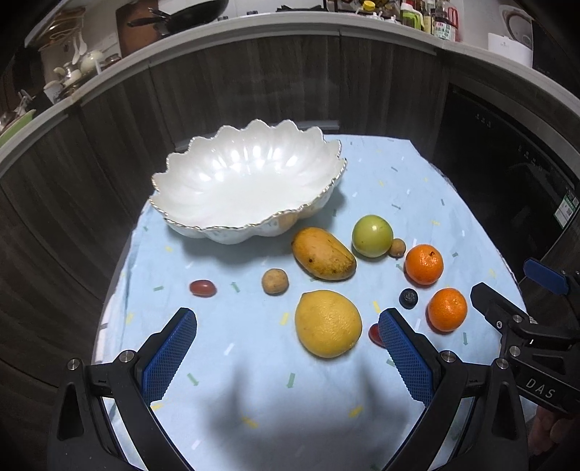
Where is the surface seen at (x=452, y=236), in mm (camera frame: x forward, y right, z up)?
(255, 236, 15)

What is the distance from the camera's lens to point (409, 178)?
0.34 metres

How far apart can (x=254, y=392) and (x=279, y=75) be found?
0.74 m

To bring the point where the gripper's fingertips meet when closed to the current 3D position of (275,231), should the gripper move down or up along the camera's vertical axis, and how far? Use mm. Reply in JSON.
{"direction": "up", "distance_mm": 52}

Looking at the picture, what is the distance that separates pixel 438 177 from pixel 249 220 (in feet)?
1.15

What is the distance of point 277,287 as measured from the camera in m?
0.22

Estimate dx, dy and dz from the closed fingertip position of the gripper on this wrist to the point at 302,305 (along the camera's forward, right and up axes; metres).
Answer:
(0.050, 0.013, -0.014)

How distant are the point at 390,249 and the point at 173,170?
34.3cm

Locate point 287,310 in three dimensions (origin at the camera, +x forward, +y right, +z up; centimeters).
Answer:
(22.0, 0.0, -6.4)

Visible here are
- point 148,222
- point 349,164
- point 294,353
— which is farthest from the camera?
point 349,164

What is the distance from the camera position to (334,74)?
521 millimetres

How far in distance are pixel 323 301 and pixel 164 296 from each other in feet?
0.61

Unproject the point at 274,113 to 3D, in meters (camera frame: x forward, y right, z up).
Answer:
(0.628, -0.040, 0.431)

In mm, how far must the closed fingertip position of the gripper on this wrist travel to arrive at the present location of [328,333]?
52

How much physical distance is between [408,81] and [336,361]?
83.0 centimetres

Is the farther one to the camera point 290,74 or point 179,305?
point 290,74

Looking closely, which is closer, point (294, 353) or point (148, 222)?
point (294, 353)

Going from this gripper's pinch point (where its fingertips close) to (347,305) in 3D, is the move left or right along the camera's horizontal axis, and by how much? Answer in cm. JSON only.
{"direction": "right", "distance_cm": 4.8}

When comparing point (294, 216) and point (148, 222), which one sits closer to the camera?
point (294, 216)

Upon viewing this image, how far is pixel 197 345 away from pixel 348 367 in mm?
149

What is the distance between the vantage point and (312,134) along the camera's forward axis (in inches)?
13.52

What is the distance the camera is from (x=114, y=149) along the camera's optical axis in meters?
0.61

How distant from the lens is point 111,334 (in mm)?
196

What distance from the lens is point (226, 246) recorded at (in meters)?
0.28

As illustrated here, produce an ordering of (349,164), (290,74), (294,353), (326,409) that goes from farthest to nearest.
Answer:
(290,74)
(349,164)
(294,353)
(326,409)

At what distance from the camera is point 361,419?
141 mm

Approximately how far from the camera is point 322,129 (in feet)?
2.21
